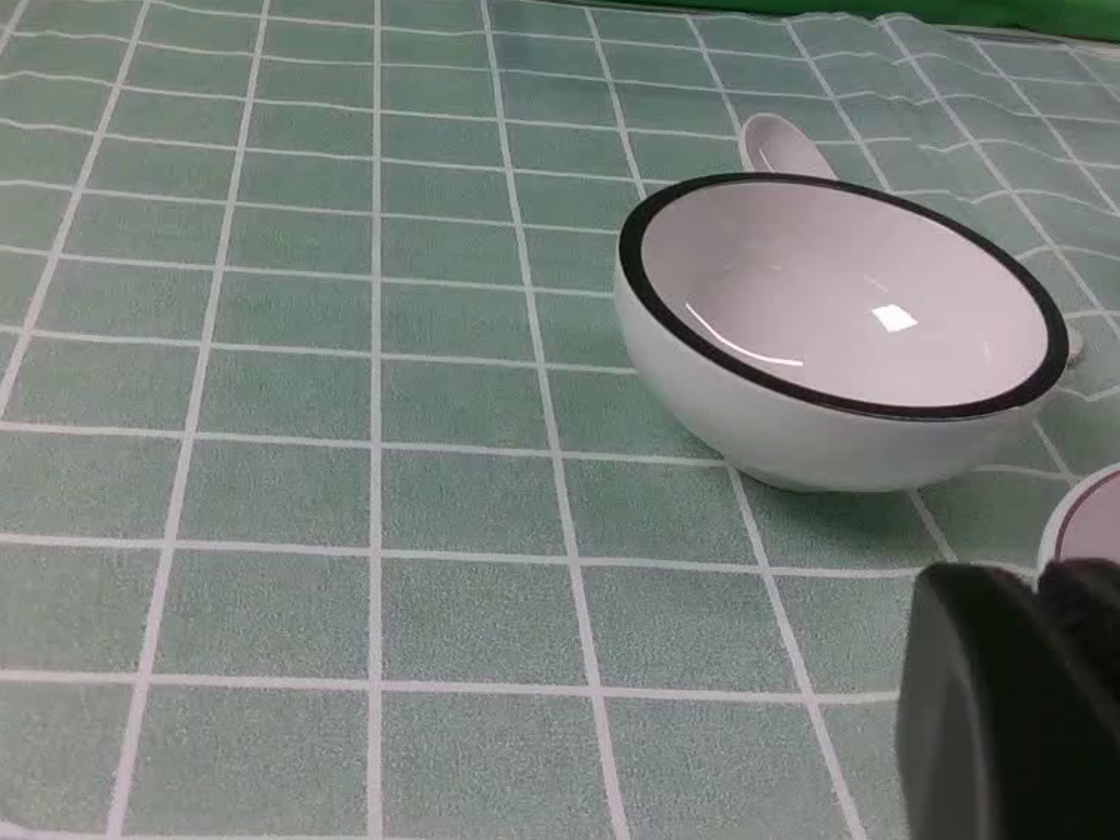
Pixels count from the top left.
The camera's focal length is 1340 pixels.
Operator: Do you know how wide the bowl at (842, 334) is? No need to be exact.
Robot: roughly 4 inches
Operator: Could you estimate how far the bowl at (842, 334) is from the camera? No need to be exact.
Robot: It's about 15 inches away.
